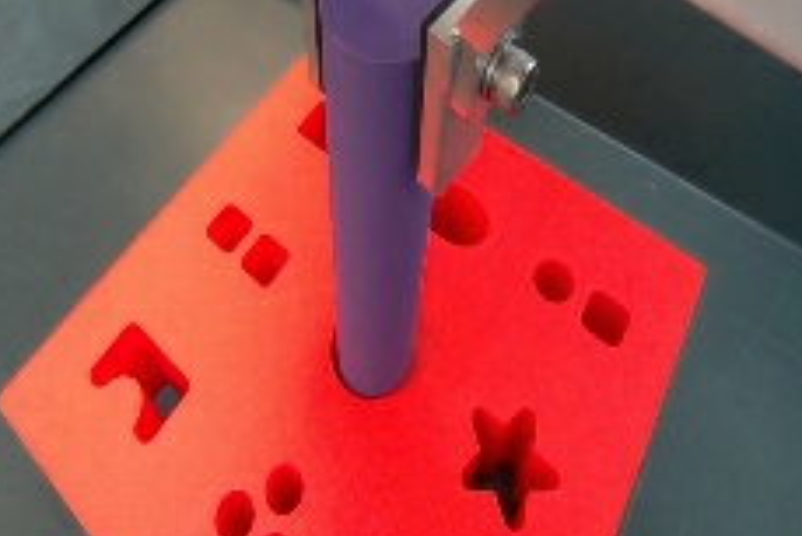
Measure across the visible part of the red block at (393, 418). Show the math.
Actual span ≈ 24.3 cm
Edges: (77, 308), (629, 500)
Span in the image = √((629 - 77)² + (500 - 308)²) = 584 px
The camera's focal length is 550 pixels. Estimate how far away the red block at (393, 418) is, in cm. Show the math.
Distance = focal length · actual span / span in the image = 550 · 24.3 / 584 = 22.9 cm
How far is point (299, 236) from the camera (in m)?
0.265
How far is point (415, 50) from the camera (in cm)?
11.8
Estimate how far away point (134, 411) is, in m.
0.228
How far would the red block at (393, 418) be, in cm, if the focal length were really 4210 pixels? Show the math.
Distance = focal length · actual span / span in the image = 4210 · 24.3 / 584 = 175.2 cm
